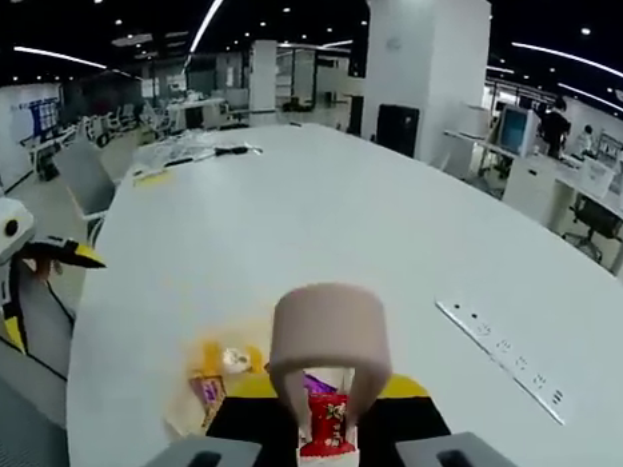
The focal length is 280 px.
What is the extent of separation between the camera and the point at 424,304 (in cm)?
41.5

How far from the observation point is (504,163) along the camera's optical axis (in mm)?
3197

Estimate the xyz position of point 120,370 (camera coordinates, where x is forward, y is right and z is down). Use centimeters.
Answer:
(28.3, -26.1, 17.7)

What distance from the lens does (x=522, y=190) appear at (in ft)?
5.753

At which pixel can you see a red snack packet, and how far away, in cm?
(331, 423), 9.6 cm

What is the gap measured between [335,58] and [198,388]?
7.355m

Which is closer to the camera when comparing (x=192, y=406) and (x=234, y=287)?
(x=192, y=406)

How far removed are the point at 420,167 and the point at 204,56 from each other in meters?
6.859

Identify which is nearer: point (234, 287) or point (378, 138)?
point (234, 287)

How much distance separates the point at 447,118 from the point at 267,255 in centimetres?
290.3

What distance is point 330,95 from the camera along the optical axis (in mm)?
6130

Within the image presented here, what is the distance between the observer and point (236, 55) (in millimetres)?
5878

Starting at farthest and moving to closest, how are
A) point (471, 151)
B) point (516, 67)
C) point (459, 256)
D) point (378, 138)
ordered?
point (516, 67), point (471, 151), point (378, 138), point (459, 256)

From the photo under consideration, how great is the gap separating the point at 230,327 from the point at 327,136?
52.20 inches

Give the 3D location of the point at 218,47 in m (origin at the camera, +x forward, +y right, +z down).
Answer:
(5.619, -2.370, -4.615)

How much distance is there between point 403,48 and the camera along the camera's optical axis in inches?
96.56

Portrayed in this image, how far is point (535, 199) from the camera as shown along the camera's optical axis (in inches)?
65.76

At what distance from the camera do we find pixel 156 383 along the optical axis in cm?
27.8
